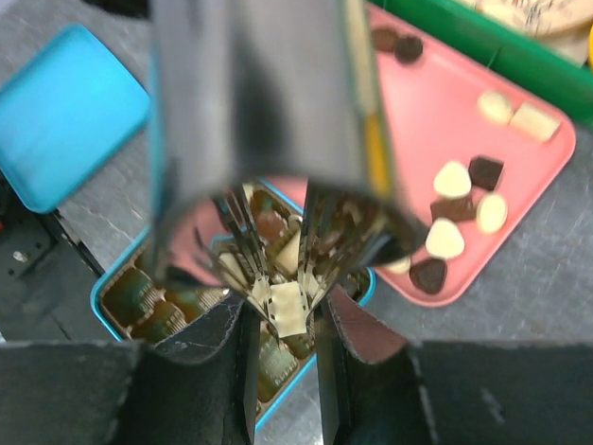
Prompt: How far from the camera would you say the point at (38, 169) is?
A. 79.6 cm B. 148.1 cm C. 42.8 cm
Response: C. 42.8 cm

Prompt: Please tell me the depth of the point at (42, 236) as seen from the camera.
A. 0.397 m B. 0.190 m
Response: A. 0.397 m

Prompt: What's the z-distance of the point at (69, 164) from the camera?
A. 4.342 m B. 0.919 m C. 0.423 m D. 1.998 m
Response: C. 0.423 m

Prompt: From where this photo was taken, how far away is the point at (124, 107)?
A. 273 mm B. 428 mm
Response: B. 428 mm

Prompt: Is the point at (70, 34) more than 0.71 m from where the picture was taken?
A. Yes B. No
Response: B. No

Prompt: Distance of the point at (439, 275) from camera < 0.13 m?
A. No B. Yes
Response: A. No

